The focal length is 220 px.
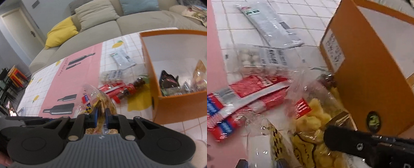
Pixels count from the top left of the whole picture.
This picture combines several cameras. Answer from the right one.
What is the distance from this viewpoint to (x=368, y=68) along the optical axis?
0.872 feet

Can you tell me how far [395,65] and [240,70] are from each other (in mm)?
191

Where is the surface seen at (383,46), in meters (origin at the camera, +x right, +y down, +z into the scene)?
(0.085, -0.044, 0.243)

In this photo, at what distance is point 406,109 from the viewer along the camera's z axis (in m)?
0.209

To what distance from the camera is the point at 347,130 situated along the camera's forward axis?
137mm

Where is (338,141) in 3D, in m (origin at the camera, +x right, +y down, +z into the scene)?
(0.019, 0.037, 0.142)

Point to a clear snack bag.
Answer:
[261,163]

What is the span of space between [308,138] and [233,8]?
30.7 centimetres

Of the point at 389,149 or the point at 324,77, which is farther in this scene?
the point at 324,77

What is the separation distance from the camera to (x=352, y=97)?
0.294m

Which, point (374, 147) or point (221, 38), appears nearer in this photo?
point (374, 147)

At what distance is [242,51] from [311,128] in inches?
6.83

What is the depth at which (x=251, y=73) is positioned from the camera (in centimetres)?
27.5

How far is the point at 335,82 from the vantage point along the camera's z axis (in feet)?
1.084

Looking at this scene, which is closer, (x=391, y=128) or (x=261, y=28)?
(x=391, y=128)

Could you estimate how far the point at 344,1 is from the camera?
0.308 m

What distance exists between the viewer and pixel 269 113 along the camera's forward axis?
0.840 feet

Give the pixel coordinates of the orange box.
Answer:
[367,69]

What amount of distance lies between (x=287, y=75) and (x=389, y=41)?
0.235m

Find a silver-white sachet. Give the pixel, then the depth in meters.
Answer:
(270, 25), 0.357 meters
